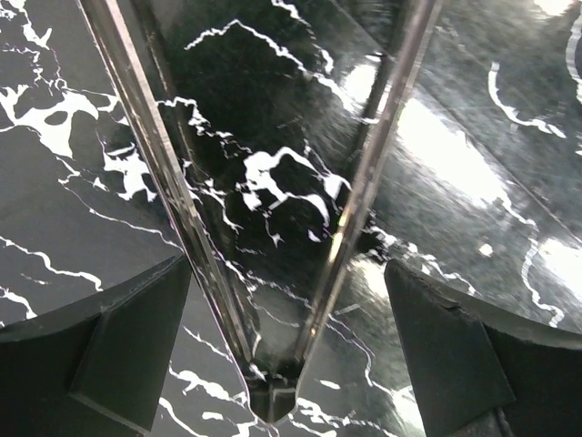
Estimate depth: point [467, 280]. (Unit: cm) Digits only.
Answer:
16.0
What's the straight distance from point [385, 294] over to point [416, 86], in cm? Digits only.
Answer:
9.0
I need to know which is nearer the camera, point [107, 374] or point [352, 55].
Answer:
point [107, 374]
Distance from point [237, 139] to point [562, 40], in cm? Digits only.
Answer:
12.1
